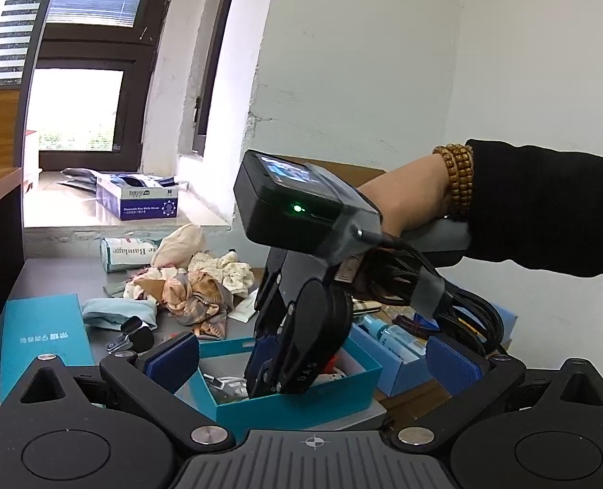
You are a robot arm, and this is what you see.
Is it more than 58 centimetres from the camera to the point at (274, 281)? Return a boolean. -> false
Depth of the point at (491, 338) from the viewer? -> The point at (491, 338) sits about 17.3 centimetres away.
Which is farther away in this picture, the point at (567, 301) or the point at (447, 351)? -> That would be the point at (567, 301).
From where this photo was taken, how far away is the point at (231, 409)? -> Its depth is about 23.4 centimetres.
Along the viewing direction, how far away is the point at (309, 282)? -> Maybe 21.2 centimetres.
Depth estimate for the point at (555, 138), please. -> The camera is 63.7 centimetres from the point at (555, 138).
